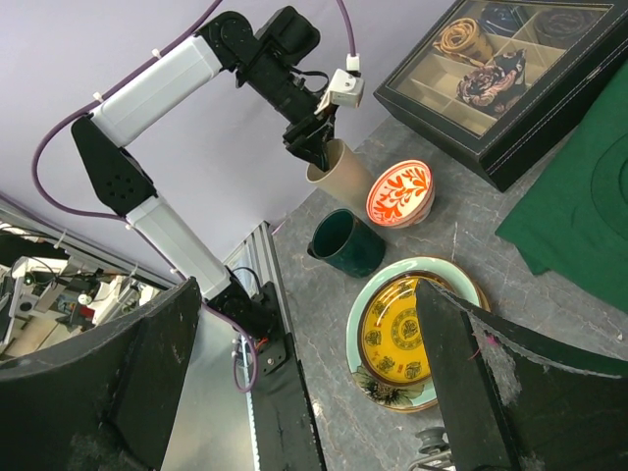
1. The point at (517, 232) — depth in cm? Just the number.
45.5
2. The point at (148, 168) — depth in cm? Just the number.
82.9
3. The point at (236, 137) — depth in cm? Just the number.
83.4
4. The point at (306, 155) — depth in cm? Just the number.
64.2
5. The point at (195, 101) — depth in cm? Just the number.
77.2
